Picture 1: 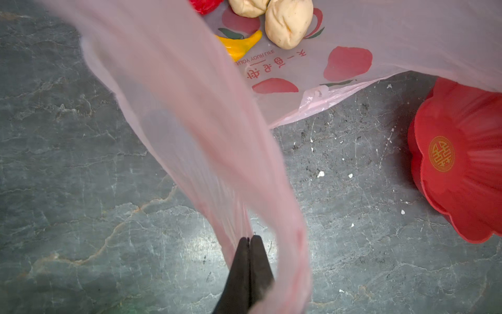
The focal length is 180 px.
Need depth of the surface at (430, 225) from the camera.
Around 30.4 cm.
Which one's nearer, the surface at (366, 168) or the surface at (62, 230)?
The surface at (62, 230).
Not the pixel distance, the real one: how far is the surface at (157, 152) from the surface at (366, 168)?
Around 31.8 cm.
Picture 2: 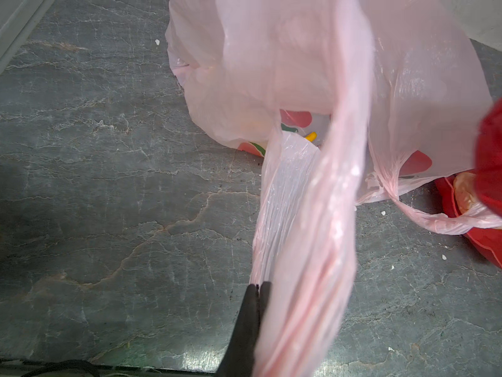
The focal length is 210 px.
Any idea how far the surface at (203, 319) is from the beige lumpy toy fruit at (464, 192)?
Around 42.4 cm.
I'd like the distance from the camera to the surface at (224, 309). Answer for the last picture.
Around 24.2 cm.
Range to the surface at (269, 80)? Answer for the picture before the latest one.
Around 23.6 cm.
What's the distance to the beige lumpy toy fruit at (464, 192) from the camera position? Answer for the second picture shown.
Around 32.4 cm.
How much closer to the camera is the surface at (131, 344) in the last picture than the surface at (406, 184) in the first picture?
8.2 cm.
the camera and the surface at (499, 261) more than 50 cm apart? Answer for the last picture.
No.
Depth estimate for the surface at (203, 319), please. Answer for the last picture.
Around 23.5 cm.
